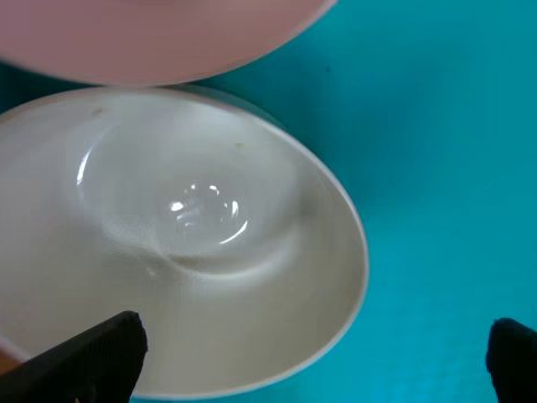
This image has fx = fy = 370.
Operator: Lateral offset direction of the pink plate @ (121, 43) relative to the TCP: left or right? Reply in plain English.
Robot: To bring the tool in line with the pink plate @ (121, 43), nudge it left.
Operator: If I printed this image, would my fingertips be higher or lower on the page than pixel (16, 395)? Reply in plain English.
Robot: In the image, the fingertips appear higher than pixel (16, 395).
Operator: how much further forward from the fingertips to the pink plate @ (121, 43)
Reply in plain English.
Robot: To be level with the pink plate @ (121, 43), the gripper must still advance 12 millimetres.
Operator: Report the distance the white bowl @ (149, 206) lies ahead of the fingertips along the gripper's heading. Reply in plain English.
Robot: Along the gripper's pointing direction, the white bowl @ (149, 206) lies ahead of the fingertips by 50 millimetres.
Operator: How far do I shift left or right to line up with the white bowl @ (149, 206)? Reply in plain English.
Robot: To be in line with the white bowl @ (149, 206), the fingertips should slide 62 millimetres to the left.
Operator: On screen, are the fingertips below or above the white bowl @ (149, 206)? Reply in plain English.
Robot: The fingertips appear below the white bowl @ (149, 206) in the photo.
